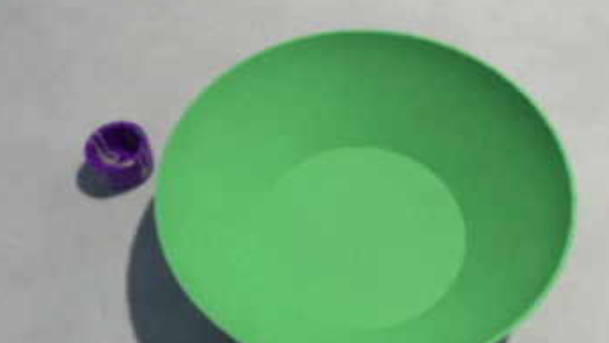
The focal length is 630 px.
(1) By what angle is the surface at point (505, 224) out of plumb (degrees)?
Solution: 41
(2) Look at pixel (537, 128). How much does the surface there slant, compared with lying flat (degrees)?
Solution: 67
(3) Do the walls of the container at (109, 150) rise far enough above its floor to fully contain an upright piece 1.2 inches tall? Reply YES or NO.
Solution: NO
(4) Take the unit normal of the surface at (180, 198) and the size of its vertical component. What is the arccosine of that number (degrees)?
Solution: 59
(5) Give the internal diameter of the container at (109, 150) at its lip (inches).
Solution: 1.0
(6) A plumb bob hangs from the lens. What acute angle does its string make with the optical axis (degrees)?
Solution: 36
